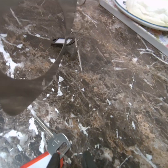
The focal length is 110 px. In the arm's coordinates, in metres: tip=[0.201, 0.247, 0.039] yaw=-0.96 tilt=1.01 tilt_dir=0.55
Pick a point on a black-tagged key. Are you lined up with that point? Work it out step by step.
Black-tagged key: at (61, 41)
Spot straight below the gripper: (67, 159)
Gap right in the image ~ -0.012 m
Gap up in the image ~ 0.174 m
Image right, in the arm's axes = (cos(yaw), sin(yaw)) = (cos(-0.96), sin(-0.96)) = (0.574, -0.819)
Image up, in the arm's axes = (-sin(yaw), cos(yaw)) = (0.819, 0.574)
Move = gap right * image right + gap up * image up = -0.012 * (0.574, -0.819) + 0.174 * (0.819, 0.574) = (0.136, 0.110) m
New position = tip + move = (0.201, 0.247) + (0.136, 0.110) = (0.337, 0.357) m
Distance to move = sqrt(0.136**2 + 0.110**2) = 0.175 m
Lined up (within 0.02 m)? 0.175 >= 0.02, so no
